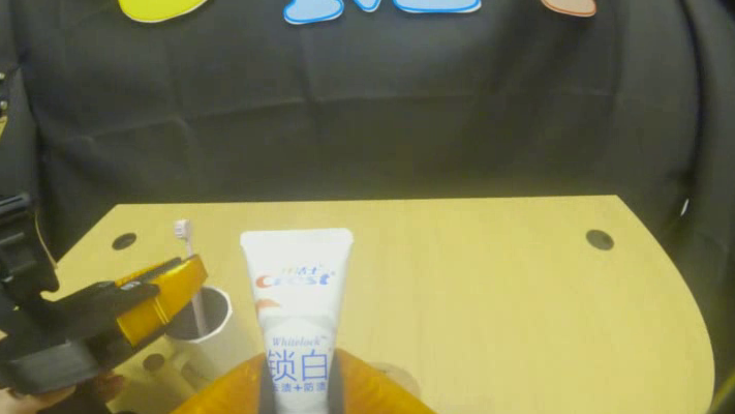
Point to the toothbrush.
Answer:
[184,231]

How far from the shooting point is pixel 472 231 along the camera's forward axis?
1.719 ft

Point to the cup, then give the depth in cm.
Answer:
(227, 337), 24.6 cm

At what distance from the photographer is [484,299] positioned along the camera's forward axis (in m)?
0.386

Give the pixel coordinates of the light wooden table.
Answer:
[514, 317]

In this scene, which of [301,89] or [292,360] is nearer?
[292,360]

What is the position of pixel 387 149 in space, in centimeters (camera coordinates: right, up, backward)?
(4.1, 12.8, -65.2)

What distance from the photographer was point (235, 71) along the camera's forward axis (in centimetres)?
58.1

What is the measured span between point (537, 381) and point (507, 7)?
0.641m

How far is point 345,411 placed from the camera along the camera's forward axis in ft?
0.285

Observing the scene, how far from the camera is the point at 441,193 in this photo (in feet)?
2.277

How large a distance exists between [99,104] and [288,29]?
495 mm

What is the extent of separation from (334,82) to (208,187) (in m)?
0.401

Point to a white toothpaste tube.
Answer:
(298, 317)

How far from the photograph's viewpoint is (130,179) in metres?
0.682

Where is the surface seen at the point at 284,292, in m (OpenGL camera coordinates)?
(-0.029, -0.035, -0.112)

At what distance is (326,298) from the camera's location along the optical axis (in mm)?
116

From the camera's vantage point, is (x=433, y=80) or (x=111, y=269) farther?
(x=433, y=80)

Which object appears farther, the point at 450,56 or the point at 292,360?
the point at 450,56

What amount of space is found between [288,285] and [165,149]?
0.719m

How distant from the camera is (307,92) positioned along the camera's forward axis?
0.601 meters
